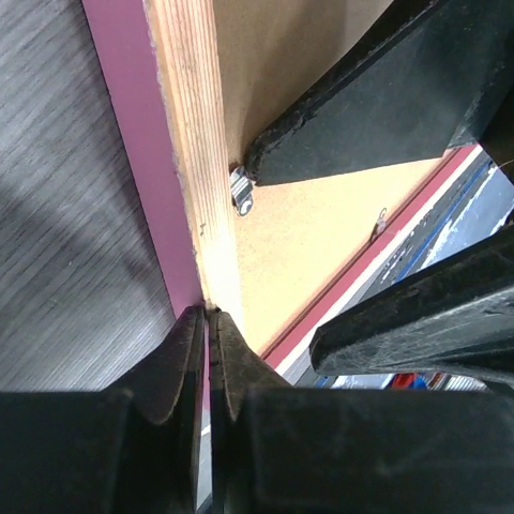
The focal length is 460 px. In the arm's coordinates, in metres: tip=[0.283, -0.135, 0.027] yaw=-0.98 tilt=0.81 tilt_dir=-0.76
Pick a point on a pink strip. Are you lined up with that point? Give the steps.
Pink strip: at (181, 272)
Spot straight below the gripper: (168, 290)
Error right in the picture: about -0.006 m (as if seen from straight overhead; perspective puts the point's pixel right of the landing spot)
Error up in the picture: about 0.020 m
Picture right, in the arm's axes = (cos(yaw), sin(yaw)) = (cos(-0.98), sin(-0.98)) = (0.557, -0.830)
Picture up, in the arm's axes = (-sin(yaw), cos(yaw)) = (0.830, 0.557)
Move = error right * picture right + error up * picture up = -0.006 * (0.557, -0.830) + 0.020 * (0.830, 0.557) = (0.013, 0.016) m
Goal = tip + move = (0.283, -0.135) + (0.013, 0.016) = (0.296, -0.119) m
Distance to move = sqrt(0.013^2 + 0.016^2) = 0.021 m
Lined up (within 0.02 m)? 0.021 >= 0.02, so no
